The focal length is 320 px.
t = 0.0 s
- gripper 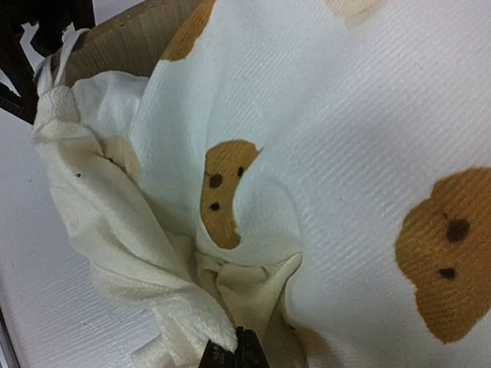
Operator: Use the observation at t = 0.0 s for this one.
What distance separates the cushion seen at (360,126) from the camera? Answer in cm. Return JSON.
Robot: {"value_cm": 6.8}
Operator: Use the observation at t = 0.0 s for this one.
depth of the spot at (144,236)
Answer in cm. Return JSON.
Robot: {"value_cm": 10.2}
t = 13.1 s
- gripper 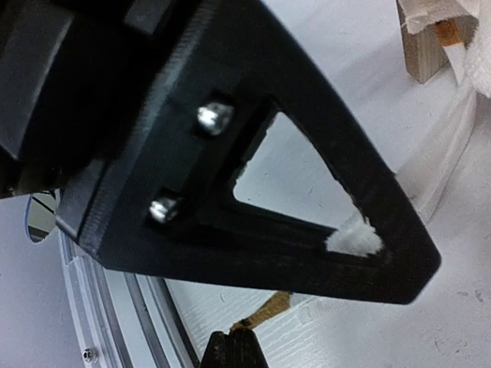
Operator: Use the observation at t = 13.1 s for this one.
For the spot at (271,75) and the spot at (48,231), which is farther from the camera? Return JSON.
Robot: {"value": "spot at (48,231)"}
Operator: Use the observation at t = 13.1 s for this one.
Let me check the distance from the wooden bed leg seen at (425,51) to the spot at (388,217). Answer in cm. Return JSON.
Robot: {"value_cm": 14.0}
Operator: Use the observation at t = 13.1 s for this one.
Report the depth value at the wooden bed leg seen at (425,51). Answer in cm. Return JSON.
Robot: {"value_cm": 15.6}
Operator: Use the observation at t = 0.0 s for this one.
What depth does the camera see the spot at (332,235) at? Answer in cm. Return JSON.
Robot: {"value_cm": 7.0}
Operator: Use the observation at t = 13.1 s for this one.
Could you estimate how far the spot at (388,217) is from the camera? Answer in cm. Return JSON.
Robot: {"value_cm": 6.9}
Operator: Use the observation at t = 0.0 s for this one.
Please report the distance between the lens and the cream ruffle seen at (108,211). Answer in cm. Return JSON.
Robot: {"value_cm": 10.4}
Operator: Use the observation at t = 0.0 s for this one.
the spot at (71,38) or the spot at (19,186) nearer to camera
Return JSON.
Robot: {"value": "spot at (71,38)"}
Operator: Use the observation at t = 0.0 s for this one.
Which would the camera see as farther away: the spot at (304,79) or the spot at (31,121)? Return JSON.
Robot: {"value": "spot at (31,121)"}
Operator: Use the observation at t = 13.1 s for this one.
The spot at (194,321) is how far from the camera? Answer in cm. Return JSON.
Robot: {"value_cm": 18.9}
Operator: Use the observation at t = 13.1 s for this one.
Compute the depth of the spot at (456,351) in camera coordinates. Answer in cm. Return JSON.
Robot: {"value_cm": 11.7}
